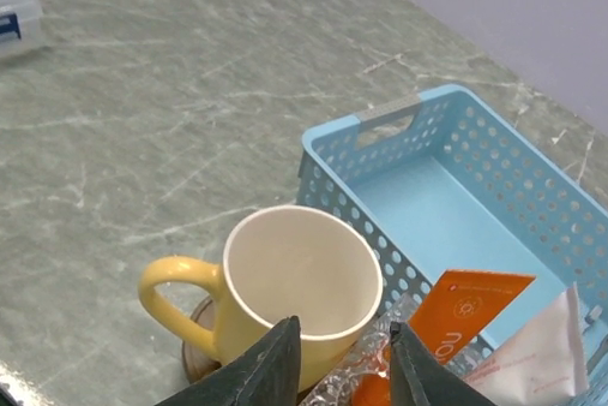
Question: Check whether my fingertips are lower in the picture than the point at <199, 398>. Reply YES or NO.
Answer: NO.

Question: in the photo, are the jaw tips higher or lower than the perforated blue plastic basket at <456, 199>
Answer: In the photo, the jaw tips appear lower than the perforated blue plastic basket at <456, 199>.

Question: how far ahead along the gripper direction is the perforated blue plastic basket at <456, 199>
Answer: 0.309 metres ahead.

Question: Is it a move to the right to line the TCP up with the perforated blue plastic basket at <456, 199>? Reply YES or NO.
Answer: YES

